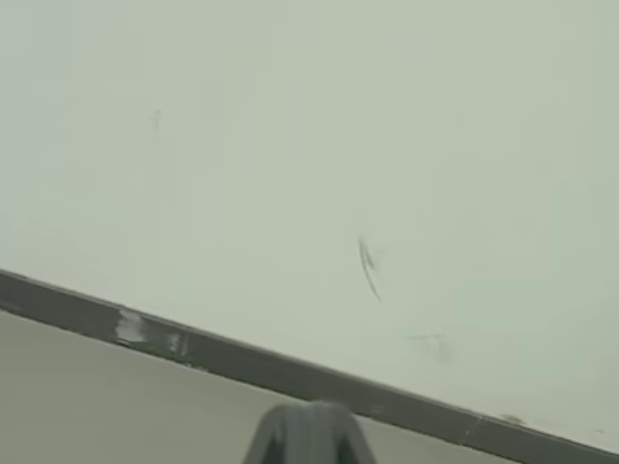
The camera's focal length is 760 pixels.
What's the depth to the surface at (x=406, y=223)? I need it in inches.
It's 24.1 in away.

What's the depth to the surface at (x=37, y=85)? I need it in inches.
It's 23.5 in away.

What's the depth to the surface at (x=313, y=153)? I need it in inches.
It's 23.3 in away.

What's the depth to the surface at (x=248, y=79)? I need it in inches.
It's 22.4 in away.

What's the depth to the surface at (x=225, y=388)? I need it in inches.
It's 27.7 in away.

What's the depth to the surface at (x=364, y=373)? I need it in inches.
It's 27.7 in away.

